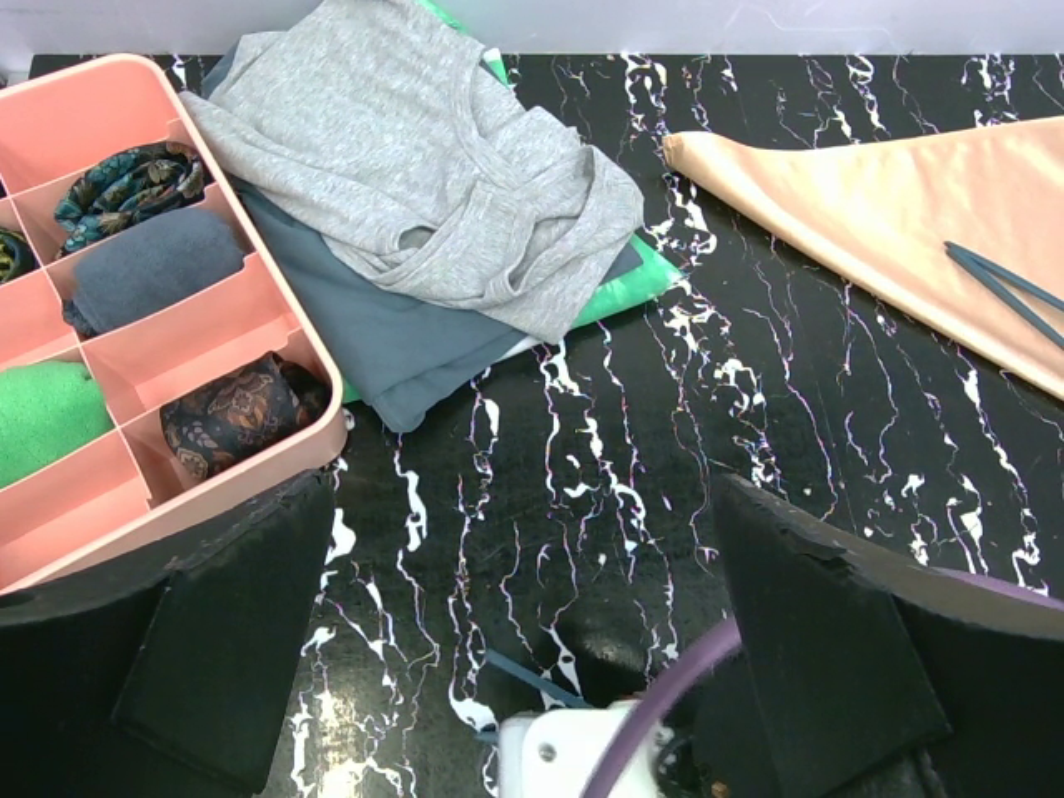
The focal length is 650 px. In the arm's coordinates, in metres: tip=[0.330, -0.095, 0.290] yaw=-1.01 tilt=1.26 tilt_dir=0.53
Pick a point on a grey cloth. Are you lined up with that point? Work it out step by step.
Grey cloth: pixel (459, 198)
Going straight down, the gripper lands at: (486, 604)
Error right in the image ≈ -0.031 m
Error up in the image ≈ 0.261 m
Image right, in the arm's axes = (cos(yaw), sin(yaw)) = (cos(-1.01), sin(-1.01)) = (0.532, -0.847)
Image up, in the arm's axes = (-sin(yaw), cos(yaw)) = (0.847, 0.532)
Move = error right × image right + error up × image up = -0.031 × (0.532, -0.847) + 0.261 × (0.847, 0.532) = (0.205, 0.165) m
Goal = tip + move = (0.330, -0.095) + (0.205, 0.165) = (0.535, 0.070) m
Length of the move = √(0.205² + 0.165²) = 0.263 m
Lined up (within 0.02 m)? 0.263 ≥ 0.02, so no
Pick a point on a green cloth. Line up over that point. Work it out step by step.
Green cloth: pixel (54, 411)
Going straight down, the gripper lands at: (486, 604)
Error right in the image ≈ -0.237 m
Error up in the image ≈ 0.085 m
Image right, in the arm's axes = (cos(yaw), sin(yaw)) = (cos(-1.01), sin(-1.01)) = (0.532, -0.847)
Image up, in the arm's axes = (-sin(yaw), cos(yaw)) = (0.847, 0.532)
Move = error right × image right + error up × image up = -0.237 × (0.532, -0.847) + 0.085 × (0.847, 0.532) = (-0.054, 0.246) m
Goal = tip + move = (0.330, -0.095) + (-0.054, 0.246) = (0.276, 0.151) m
Length of the move = √((-0.054)² + 0.246²) = 0.252 m
Lined up to begin with (within 0.02 m)? 0.252 ≥ 0.02, so no
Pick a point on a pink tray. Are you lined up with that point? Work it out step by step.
Pink tray: pixel (120, 494)
Going straight down, the gripper lands at: (486, 604)
Error right in the image ≈ -0.231 m
Error up in the image ≈ 0.059 m
Image right, in the arm's axes = (cos(yaw), sin(yaw)) = (cos(-1.01), sin(-1.01)) = (0.532, -0.847)
Image up, in the arm's axes = (-sin(yaw), cos(yaw)) = (0.847, 0.532)
Move = error right × image right + error up × image up = -0.231 × (0.532, -0.847) + 0.059 × (0.847, 0.532) = (-0.073, 0.227) m
Goal = tip + move = (0.330, -0.095) + (-0.073, 0.227) = (0.257, 0.132) m
Length of the move = √((-0.073)² + 0.227²) = 0.238 m
Lined up (within 0.02 m)? 0.238 ≥ 0.02, so no
